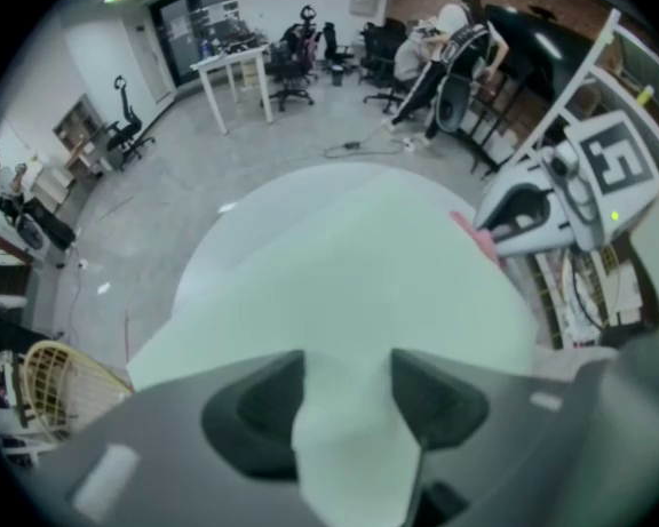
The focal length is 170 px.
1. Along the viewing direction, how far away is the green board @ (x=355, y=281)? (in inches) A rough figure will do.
5 inches
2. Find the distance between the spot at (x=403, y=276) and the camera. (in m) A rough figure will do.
0.13 metres
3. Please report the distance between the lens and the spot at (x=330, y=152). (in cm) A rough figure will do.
127 centimetres
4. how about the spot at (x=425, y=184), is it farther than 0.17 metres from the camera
Yes
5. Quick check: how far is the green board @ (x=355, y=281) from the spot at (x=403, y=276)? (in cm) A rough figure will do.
4 centimetres
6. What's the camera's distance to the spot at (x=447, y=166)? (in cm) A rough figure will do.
131 centimetres
